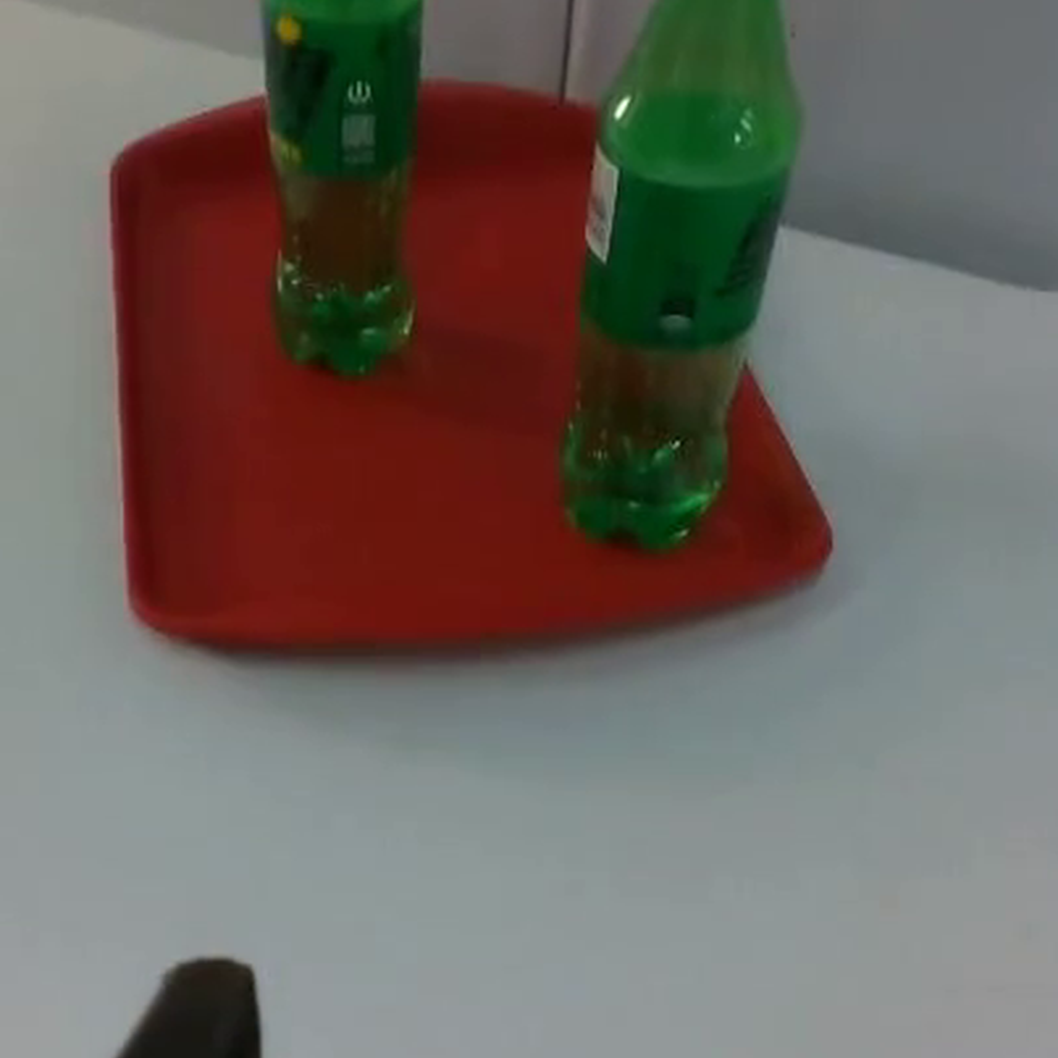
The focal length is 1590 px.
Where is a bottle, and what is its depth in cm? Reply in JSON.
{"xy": [697, 137], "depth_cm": 47.9}
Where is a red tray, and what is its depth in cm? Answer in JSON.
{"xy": [308, 507], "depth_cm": 61.7}
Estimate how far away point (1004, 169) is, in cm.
71.9
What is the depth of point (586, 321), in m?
0.542
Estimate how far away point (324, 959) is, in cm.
47.2
